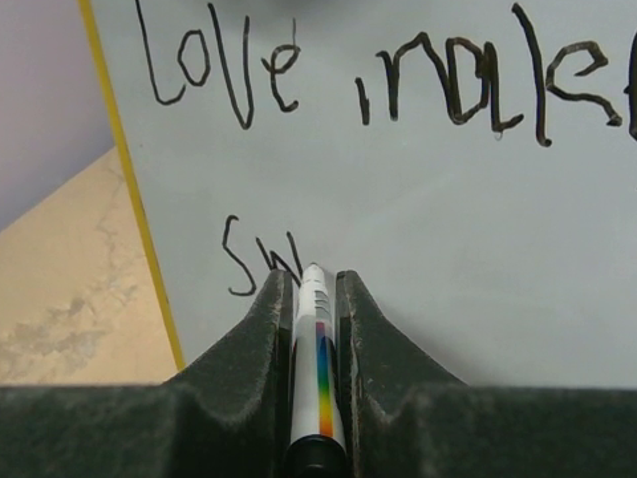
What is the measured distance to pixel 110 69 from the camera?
0.243 m

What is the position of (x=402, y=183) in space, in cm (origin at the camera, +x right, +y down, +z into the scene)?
(2.8, -1.9, 19.3)

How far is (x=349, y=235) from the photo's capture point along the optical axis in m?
0.213

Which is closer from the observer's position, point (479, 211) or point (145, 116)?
point (479, 211)

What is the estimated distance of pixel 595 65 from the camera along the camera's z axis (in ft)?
0.490

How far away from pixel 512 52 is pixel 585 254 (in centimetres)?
6.3

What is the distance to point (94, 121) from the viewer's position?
25.49 inches

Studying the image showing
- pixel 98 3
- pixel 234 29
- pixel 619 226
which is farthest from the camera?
pixel 98 3

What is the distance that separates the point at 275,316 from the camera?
11.2cm

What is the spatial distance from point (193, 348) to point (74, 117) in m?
0.438

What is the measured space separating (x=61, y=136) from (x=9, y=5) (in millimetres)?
139

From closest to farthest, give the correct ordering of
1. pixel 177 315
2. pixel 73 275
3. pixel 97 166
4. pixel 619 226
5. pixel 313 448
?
pixel 313 448
pixel 619 226
pixel 177 315
pixel 73 275
pixel 97 166

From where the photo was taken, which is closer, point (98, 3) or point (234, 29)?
point (234, 29)

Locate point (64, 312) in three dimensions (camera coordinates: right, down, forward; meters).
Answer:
(-0.209, 0.060, 0.477)

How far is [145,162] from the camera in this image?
0.838 ft

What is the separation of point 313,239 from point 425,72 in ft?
0.257

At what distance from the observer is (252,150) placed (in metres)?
0.220

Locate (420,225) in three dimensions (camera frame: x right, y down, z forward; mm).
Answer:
(34, -5, 196)

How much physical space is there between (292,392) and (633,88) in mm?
117

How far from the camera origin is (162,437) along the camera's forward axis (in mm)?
40

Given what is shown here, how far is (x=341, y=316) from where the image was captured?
0.118 metres
